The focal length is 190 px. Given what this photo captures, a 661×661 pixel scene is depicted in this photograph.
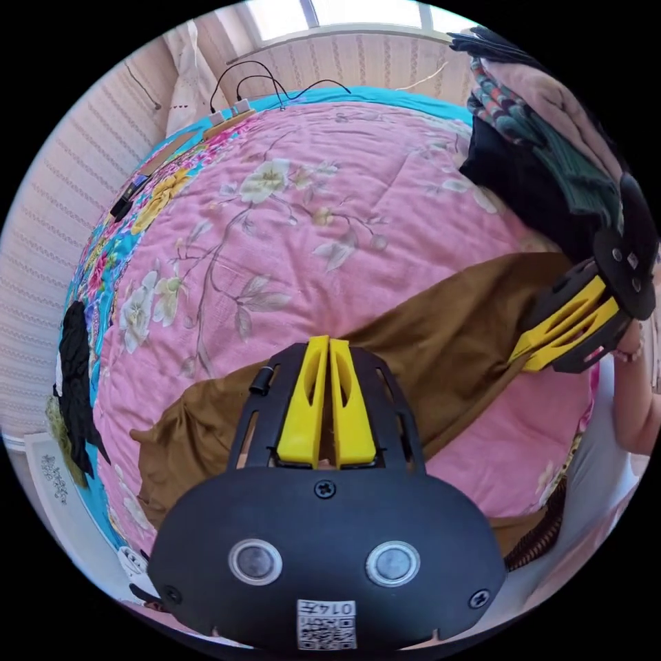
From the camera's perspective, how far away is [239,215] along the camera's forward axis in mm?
203

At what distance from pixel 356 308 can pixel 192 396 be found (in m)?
0.189

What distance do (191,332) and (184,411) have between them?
88 millimetres

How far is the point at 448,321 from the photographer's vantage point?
14.6cm

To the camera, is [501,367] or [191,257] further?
[191,257]

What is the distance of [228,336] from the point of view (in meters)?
0.177

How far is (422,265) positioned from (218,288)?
211 millimetres

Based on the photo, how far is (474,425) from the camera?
0.130m

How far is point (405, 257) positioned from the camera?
6.65 inches

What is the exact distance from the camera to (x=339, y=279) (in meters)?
0.175

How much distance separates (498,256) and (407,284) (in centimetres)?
12.0

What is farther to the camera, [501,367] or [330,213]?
[330,213]

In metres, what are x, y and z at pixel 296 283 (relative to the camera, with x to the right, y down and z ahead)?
(-0.035, -0.052, 0.180)

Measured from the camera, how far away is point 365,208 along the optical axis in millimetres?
187

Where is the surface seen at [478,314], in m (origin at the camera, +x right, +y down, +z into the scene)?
(0.129, -0.021, 0.145)

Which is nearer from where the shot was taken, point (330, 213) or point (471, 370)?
point (471, 370)

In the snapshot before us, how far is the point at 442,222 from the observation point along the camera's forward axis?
0.558 feet

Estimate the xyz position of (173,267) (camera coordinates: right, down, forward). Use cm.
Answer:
(-22.3, -9.8, 20.5)

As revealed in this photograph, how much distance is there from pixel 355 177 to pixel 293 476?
0.953 ft

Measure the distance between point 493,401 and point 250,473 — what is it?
187 mm

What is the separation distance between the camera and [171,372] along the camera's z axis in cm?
18.0
